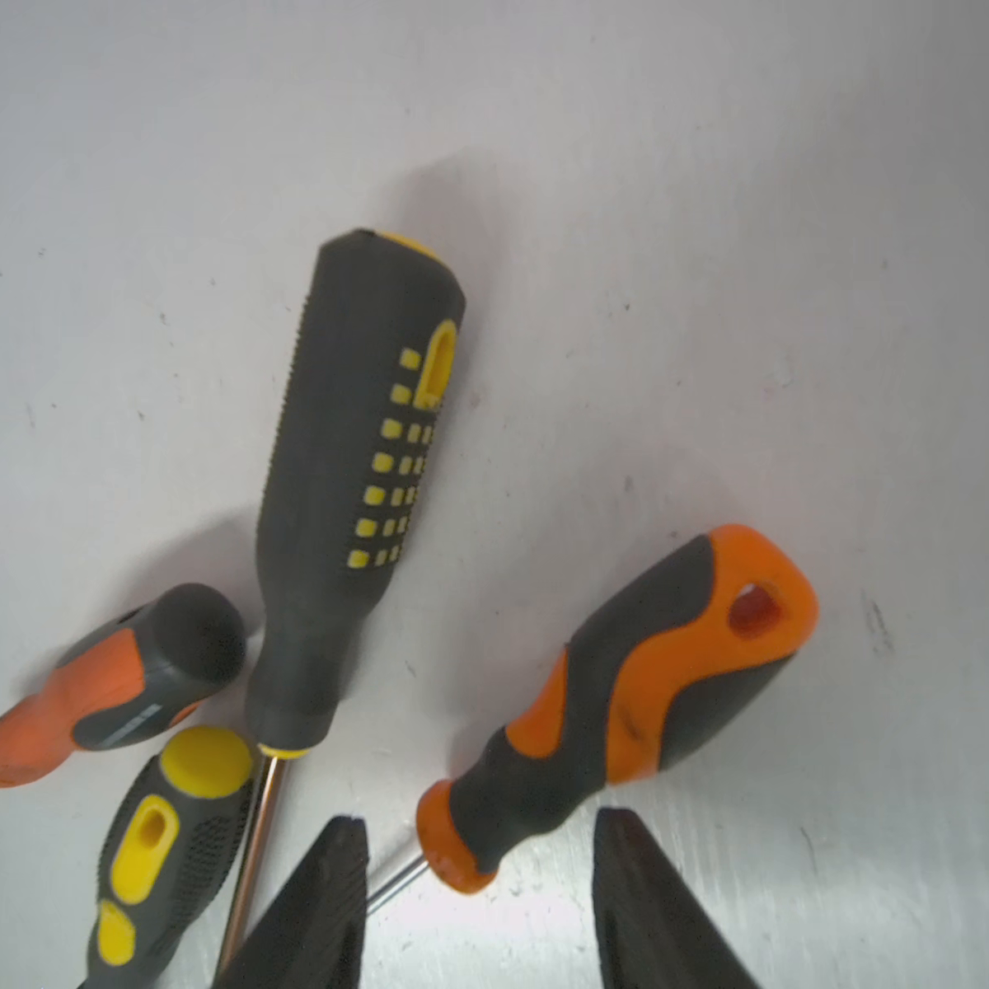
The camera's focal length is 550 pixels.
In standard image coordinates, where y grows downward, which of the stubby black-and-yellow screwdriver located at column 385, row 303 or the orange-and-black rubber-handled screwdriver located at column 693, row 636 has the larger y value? the orange-and-black rubber-handled screwdriver
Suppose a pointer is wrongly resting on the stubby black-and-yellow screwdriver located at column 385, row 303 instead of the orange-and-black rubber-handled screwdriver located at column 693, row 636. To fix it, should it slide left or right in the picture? right
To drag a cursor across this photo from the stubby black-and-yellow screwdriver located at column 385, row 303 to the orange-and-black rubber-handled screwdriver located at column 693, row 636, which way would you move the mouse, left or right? right
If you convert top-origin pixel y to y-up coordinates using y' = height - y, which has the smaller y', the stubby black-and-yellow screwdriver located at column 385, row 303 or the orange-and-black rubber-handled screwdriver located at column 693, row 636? the orange-and-black rubber-handled screwdriver
